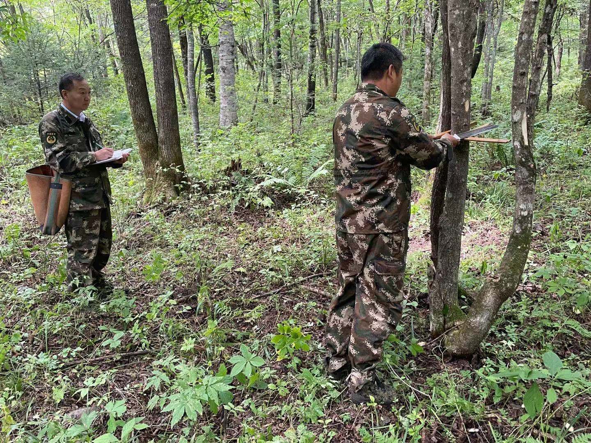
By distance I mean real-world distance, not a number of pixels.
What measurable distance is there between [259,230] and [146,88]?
3.66m

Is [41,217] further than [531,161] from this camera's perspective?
Yes

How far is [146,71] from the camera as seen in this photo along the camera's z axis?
1938 cm

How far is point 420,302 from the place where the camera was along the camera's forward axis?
375 cm

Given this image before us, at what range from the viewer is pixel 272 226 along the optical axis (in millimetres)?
5793

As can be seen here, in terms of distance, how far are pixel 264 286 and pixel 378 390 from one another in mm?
1873

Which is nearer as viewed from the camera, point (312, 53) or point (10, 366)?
point (10, 366)

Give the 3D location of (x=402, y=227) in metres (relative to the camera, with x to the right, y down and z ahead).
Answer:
(0.79, 0.04, 2.78)

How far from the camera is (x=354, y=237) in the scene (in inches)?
111

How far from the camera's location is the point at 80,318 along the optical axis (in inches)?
150

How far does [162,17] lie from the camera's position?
6484 mm

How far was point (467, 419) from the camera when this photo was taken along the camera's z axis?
2.56 meters

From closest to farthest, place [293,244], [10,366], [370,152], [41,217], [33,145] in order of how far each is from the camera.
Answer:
[370,152]
[10,366]
[41,217]
[293,244]
[33,145]

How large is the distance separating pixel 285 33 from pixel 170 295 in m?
6.87

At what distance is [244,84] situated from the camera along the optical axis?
47.4ft

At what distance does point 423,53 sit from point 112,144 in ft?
38.7

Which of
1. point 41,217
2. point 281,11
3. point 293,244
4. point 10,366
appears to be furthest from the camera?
point 281,11

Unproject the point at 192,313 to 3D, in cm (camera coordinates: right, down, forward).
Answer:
(-109, 98, 398)

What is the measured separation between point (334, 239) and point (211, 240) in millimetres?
1767

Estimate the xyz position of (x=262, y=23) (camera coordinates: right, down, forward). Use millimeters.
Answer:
(-1351, -8000, 15164)

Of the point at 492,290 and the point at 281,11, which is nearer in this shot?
the point at 492,290

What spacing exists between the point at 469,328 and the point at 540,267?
4.88 feet

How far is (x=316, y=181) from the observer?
732 cm
